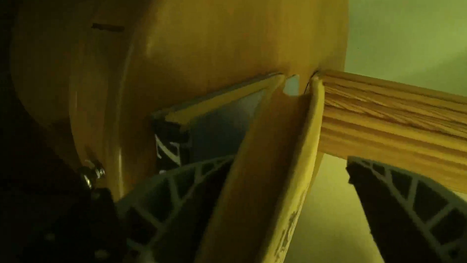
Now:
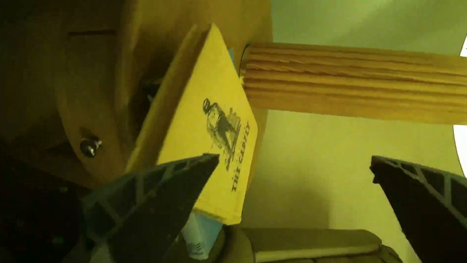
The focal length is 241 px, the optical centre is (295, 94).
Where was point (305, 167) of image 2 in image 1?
[352, 212]
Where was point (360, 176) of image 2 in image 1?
hidden
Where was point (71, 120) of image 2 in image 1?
[79, 133]
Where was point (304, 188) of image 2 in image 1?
[347, 236]
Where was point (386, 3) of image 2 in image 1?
out of view
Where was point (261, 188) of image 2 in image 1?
[299, 225]
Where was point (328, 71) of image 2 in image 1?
[419, 123]
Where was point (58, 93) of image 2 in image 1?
[71, 96]
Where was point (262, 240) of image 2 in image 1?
out of view
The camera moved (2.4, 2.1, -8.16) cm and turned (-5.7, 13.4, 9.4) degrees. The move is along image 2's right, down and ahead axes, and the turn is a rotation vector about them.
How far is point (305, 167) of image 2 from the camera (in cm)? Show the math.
Same point in image 1: (352, 212)
Lens distortion: small
Corrected for the turn = (352, 212) rotated by (5.7, -13.4, -9.4) degrees = (309, 175)
Disparity in y = 175 − 167 = 8 px, too small to triangulate
Depth ≈ 117.2 cm
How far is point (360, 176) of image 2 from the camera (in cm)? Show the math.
Same point in image 1: hidden, so can't triangulate
Depth ≈ 114.5 cm
